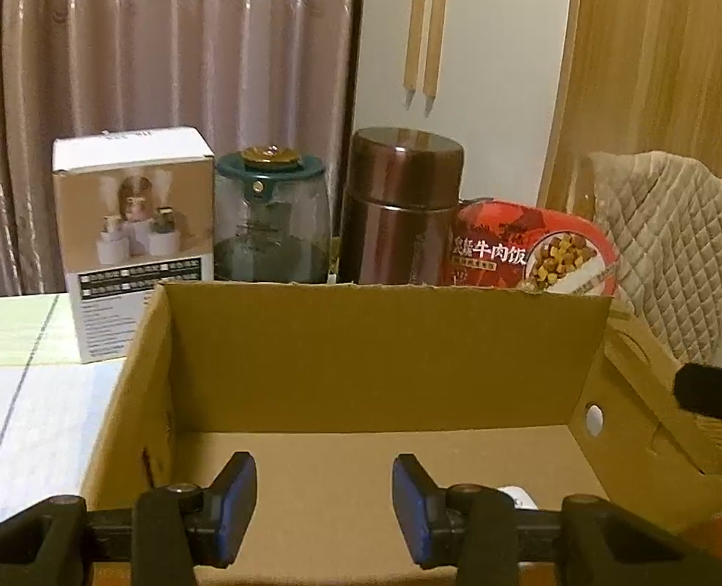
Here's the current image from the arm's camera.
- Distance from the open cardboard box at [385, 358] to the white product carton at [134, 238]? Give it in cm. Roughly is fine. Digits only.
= 23
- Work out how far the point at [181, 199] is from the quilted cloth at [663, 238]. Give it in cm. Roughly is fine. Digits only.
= 64
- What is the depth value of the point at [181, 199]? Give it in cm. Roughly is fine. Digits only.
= 42
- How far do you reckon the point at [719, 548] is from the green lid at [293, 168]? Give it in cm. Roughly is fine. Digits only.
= 44
